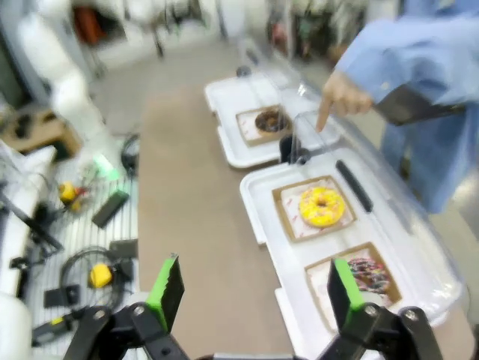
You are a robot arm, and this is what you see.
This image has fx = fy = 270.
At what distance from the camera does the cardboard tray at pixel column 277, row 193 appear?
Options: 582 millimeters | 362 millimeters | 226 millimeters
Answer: 582 millimeters
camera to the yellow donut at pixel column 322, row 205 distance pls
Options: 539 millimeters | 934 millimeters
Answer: 539 millimeters
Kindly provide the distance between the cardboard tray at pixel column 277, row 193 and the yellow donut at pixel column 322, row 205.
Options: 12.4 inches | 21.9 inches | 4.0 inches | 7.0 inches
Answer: 4.0 inches
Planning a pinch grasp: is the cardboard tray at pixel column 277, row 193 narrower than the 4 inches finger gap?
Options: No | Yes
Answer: No
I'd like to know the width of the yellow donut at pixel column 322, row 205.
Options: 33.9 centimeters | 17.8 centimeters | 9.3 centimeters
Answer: 9.3 centimeters
